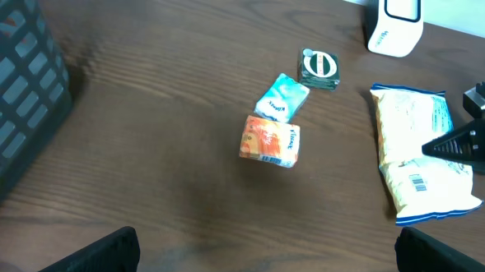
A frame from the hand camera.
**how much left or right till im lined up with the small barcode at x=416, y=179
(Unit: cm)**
20.0 centimetres to the right

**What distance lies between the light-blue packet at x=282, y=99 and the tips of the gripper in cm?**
Approx. 30.2 centimetres

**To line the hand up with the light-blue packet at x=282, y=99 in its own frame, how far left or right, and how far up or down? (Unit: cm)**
2.4 centimetres to the right / 3.2 centimetres down

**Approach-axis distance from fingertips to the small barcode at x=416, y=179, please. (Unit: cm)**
Approx. 22.9 centimetres

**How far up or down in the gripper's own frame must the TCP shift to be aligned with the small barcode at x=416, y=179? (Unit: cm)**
12.0 centimetres down

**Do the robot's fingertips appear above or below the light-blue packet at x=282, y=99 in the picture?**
Below

